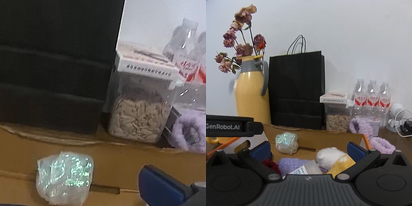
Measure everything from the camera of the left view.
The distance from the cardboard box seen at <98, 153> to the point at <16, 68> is 21.3 centimetres.
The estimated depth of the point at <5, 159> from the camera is 33.6 centimetres.
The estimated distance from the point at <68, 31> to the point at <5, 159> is 22.8 centimetres.
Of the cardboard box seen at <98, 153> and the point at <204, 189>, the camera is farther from the cardboard box seen at <98, 153>.
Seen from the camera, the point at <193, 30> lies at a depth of 56.8 centimetres.
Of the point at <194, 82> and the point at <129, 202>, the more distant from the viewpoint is the point at <194, 82>.
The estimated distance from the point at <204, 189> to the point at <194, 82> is 51.9 centimetres.
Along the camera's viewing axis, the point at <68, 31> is 45.4 centimetres out.
